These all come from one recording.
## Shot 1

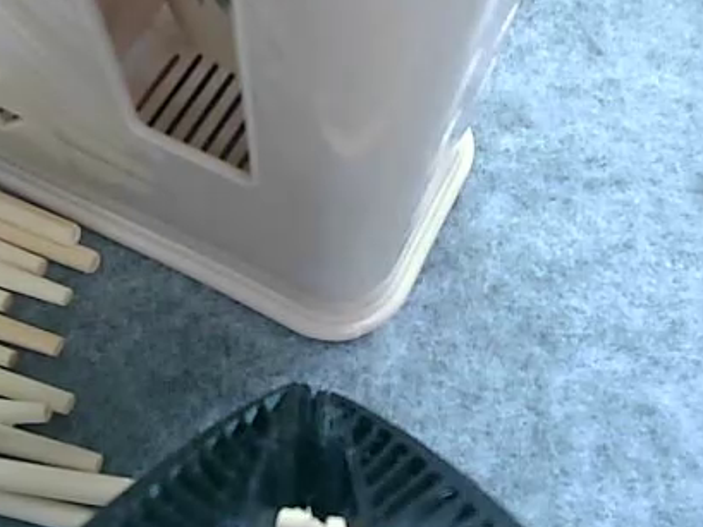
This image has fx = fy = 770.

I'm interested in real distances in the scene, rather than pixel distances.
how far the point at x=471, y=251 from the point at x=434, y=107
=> 0.086 meters.
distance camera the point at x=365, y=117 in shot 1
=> 0.097 meters.
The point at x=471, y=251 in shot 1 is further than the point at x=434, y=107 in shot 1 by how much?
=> 0.082 meters.
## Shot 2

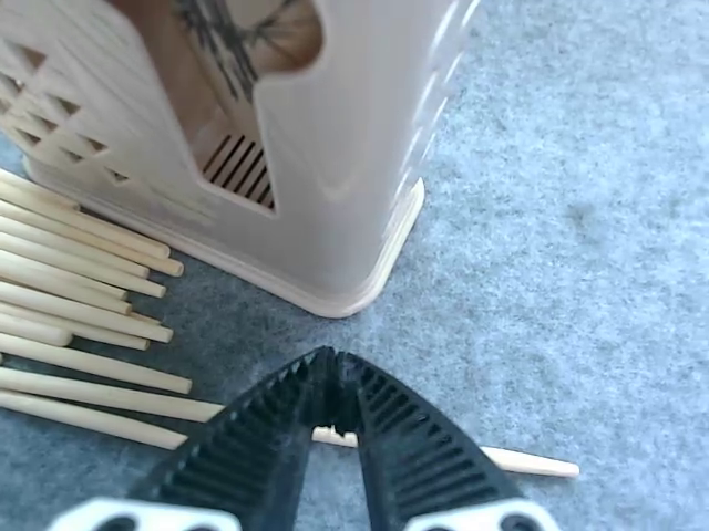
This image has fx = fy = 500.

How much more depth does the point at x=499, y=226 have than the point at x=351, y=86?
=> 0.118 meters.
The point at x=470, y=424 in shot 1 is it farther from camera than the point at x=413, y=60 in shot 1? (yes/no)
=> Yes.
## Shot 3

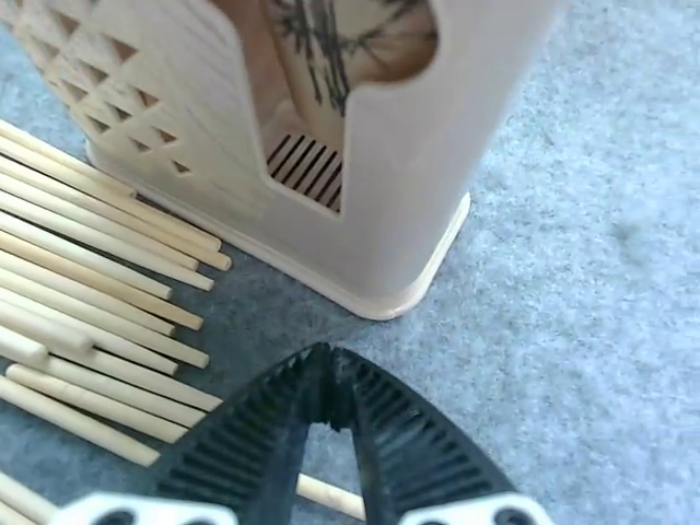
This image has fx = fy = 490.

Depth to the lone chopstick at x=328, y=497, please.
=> 0.149 meters.
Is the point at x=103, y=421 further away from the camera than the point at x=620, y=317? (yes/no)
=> No.
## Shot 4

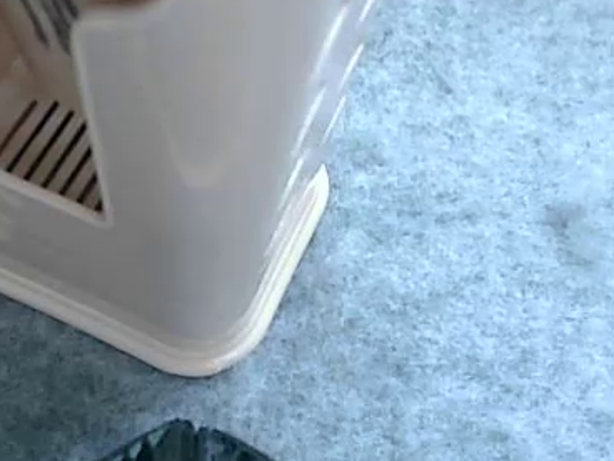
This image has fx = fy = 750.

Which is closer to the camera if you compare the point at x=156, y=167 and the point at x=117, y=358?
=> The point at x=156, y=167.
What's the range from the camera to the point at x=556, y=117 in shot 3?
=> 0.218 meters.
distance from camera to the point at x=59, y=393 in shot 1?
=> 0.162 meters.
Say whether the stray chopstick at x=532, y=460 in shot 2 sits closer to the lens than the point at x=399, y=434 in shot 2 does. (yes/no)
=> No.
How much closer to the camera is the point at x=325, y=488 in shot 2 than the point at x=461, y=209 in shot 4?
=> 0.051 meters.
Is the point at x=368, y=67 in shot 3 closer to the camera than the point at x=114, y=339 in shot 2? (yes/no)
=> Yes.
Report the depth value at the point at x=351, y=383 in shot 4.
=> 0.174 meters.
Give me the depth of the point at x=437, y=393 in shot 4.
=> 0.176 meters.
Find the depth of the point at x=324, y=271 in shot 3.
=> 0.167 meters.
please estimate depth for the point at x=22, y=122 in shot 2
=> 0.143 meters.
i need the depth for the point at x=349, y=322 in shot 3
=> 0.172 meters.
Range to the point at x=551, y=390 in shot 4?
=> 0.181 meters.
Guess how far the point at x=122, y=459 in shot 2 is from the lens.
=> 0.149 meters.
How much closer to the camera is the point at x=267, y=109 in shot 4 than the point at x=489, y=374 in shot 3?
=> 0.075 meters.
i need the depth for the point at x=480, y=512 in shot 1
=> 0.095 meters.
